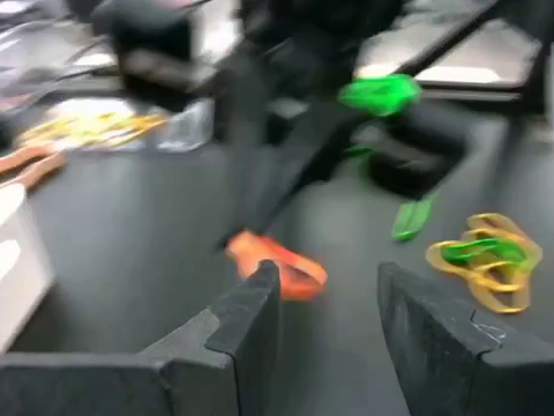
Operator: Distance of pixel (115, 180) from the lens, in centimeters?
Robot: 41.8 cm
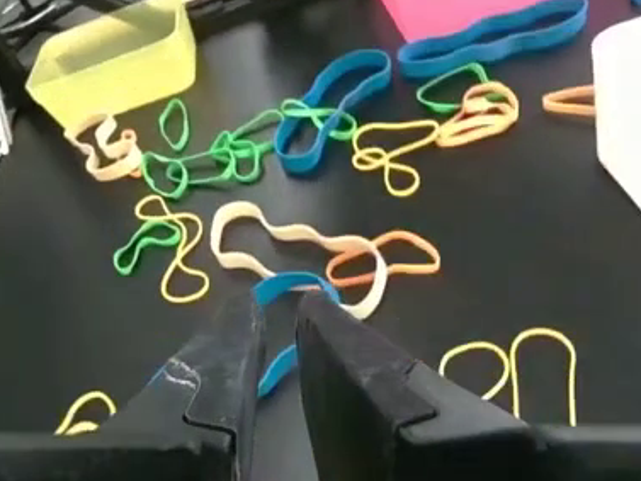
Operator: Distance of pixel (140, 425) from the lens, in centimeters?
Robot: 5.7 cm
